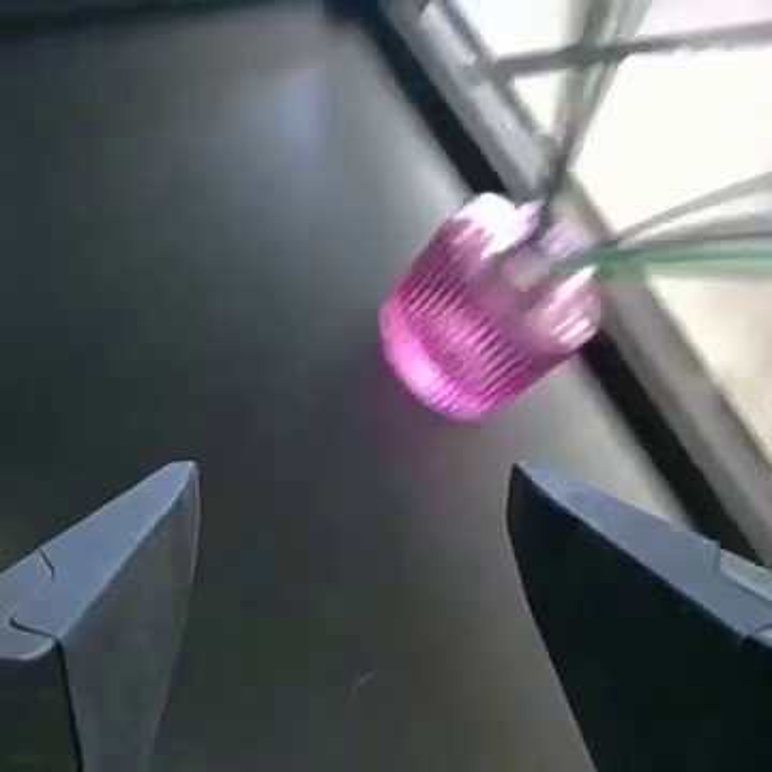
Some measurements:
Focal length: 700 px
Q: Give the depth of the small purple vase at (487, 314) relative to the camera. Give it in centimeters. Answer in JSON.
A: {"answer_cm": 24.3}
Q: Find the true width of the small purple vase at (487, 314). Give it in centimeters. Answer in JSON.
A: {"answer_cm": 8.6}
